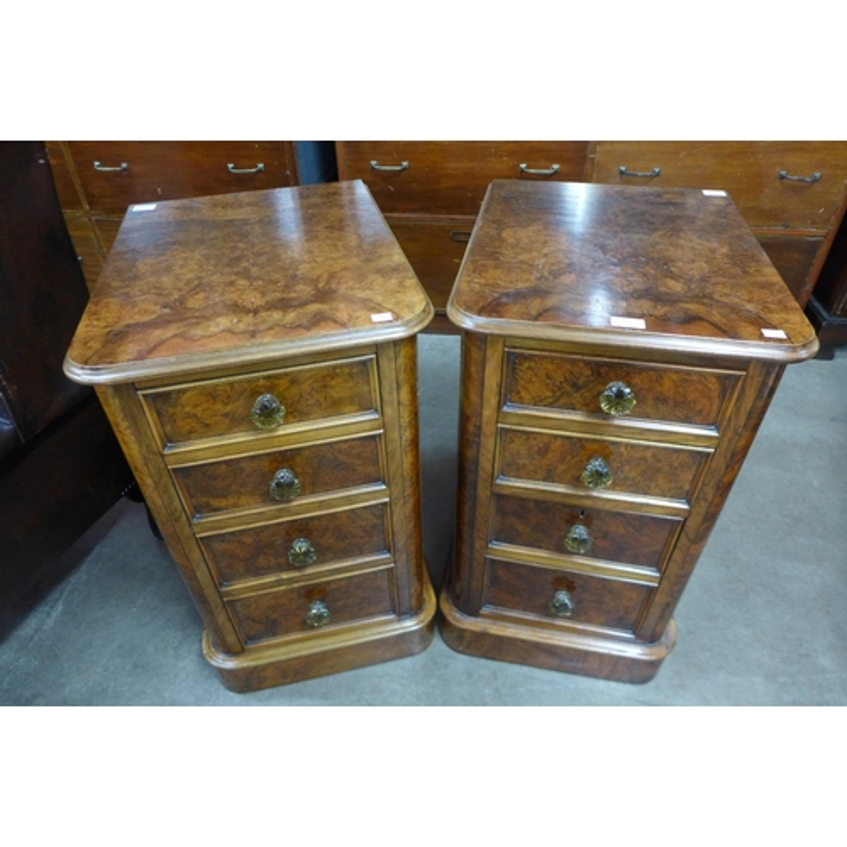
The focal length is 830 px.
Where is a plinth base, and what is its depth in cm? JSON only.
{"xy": [554, 646], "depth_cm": 127.1}
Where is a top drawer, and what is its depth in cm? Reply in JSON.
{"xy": [453, 170], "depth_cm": 173.4}
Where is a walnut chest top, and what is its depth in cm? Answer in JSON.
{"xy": [627, 271], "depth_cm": 103.9}
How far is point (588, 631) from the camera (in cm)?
125.2
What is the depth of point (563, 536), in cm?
114.8
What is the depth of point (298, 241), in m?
1.12
